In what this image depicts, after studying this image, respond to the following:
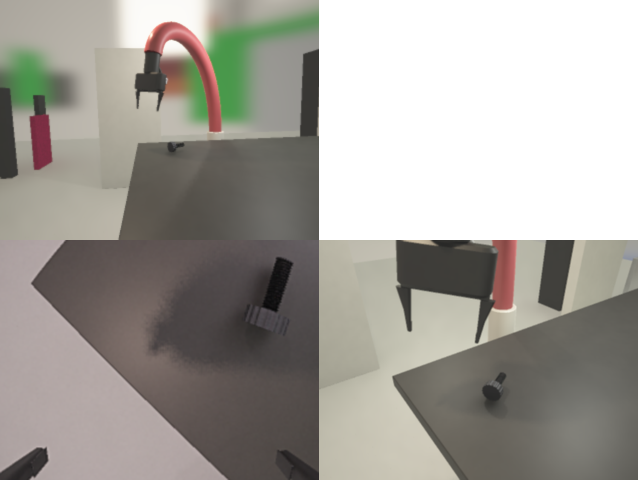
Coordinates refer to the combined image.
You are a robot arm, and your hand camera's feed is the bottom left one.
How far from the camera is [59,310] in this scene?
261 millimetres

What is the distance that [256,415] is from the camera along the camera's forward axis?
259 mm

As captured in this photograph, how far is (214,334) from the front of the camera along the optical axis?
0.25 m

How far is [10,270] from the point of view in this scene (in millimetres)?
999

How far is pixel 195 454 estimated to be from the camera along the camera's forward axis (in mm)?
1061

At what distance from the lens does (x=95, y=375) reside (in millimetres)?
1044

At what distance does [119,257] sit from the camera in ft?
0.80

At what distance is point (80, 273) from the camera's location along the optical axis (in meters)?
0.25

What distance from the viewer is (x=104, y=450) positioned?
3.626 feet
